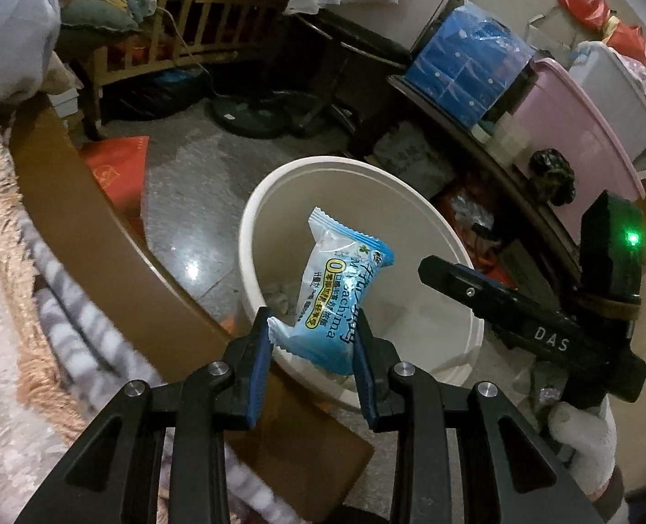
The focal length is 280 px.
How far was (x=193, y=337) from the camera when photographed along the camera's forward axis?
0.496 ft

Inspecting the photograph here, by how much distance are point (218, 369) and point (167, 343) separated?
0.287 feet

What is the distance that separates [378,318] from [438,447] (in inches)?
15.37

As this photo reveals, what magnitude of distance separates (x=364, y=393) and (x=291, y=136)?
1.14 metres

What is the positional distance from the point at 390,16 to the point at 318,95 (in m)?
0.51

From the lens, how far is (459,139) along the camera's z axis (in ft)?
2.29

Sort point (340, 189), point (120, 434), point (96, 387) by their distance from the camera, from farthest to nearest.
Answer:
point (340, 189)
point (96, 387)
point (120, 434)

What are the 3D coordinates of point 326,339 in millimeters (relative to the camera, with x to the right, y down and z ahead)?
(1, 29, 104)

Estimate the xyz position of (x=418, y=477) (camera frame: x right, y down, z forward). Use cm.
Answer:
(2.0, 4.5, 4.3)

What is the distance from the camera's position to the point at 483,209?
0.91m

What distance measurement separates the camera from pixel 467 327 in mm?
271

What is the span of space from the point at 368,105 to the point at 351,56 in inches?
10.31

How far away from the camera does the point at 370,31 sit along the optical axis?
0.74 metres

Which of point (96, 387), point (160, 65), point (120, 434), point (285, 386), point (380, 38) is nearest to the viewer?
point (120, 434)

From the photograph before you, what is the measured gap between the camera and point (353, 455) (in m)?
0.15

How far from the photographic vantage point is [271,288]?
409 mm

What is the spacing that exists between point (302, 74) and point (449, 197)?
0.88 m

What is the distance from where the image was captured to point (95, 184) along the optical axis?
0.548 feet

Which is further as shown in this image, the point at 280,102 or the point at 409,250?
the point at 280,102

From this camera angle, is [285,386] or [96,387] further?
[285,386]

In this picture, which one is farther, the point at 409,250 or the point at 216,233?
the point at 216,233

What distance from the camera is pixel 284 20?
0.76m

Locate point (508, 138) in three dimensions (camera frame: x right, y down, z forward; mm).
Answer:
(571, -365, 659)
